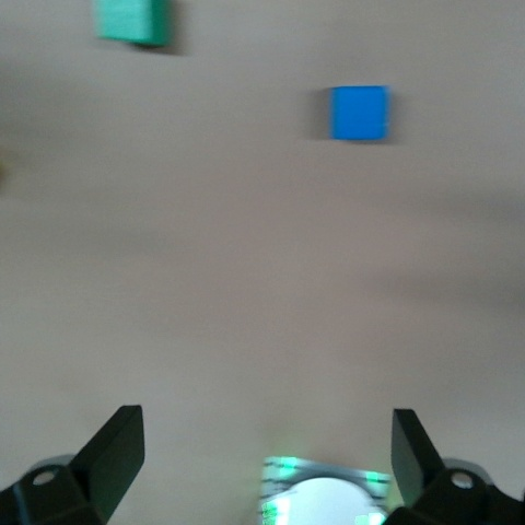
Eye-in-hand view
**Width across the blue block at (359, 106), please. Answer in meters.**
0.054 meters

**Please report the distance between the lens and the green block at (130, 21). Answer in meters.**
0.395 meters

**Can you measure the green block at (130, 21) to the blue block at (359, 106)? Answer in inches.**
9.1 inches

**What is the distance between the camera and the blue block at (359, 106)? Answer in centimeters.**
40.7 centimeters

